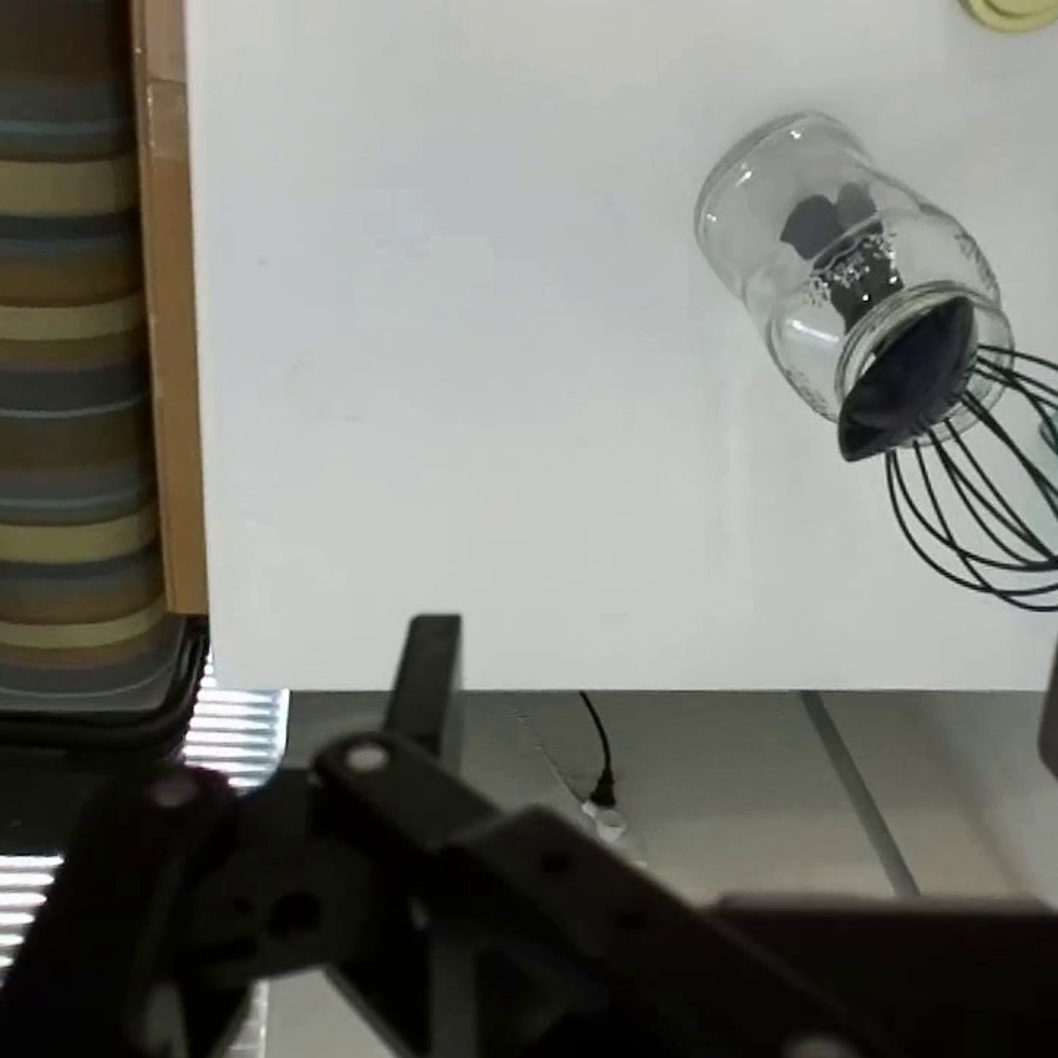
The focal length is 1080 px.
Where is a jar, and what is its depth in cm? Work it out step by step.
Location: (855, 270)
Edge pixels: (765, 342), (951, 218)
Span in the image = √((951 − 765)² + (342 − 218)²) = 224 px
Physical span ≈ 7.9 cm
Depth = focal length × physical span / span in the image = 1080 × 7.9 / 224 = 38.1 cm
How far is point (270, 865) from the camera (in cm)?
11.0
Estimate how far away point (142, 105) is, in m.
0.49
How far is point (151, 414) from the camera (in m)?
0.61
